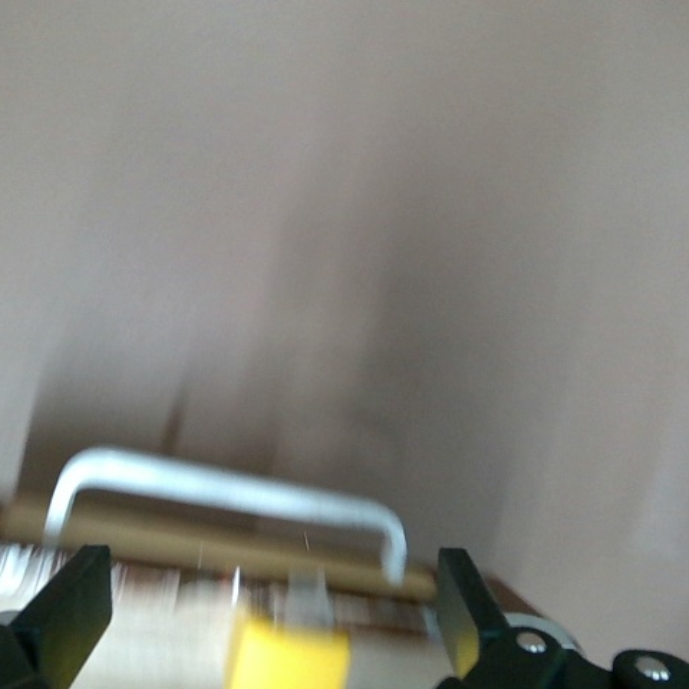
left/right shift for the yellow block at pixel (272, 656): 0.3 inches left
jaw tips to the yellow block at pixel (272, 656) forward along the gripper's pointing direction: 3.3 inches
the yellow block at pixel (272, 656) vertical offset from gripper line, tool frame: 3.4 inches down
